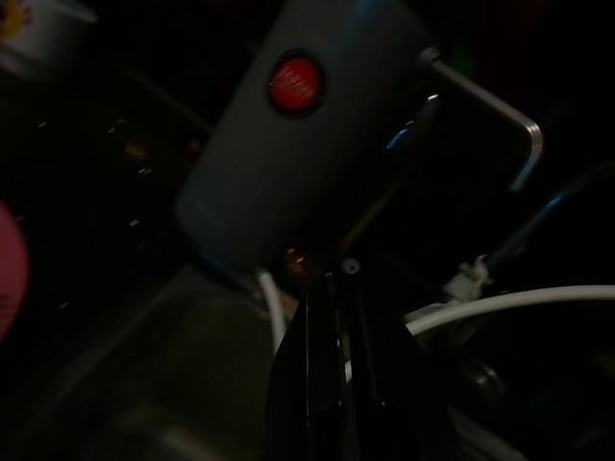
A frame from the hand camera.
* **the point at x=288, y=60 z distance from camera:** 30.4cm
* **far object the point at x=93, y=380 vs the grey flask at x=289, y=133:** the grey flask at x=289, y=133
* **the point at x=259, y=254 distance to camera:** 36.8cm
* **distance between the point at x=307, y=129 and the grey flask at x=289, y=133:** 1.5cm
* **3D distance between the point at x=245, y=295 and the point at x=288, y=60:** 21.0cm
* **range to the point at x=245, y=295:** 37.0cm
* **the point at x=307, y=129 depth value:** 31.1cm
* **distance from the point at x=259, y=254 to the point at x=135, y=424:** 20.2cm
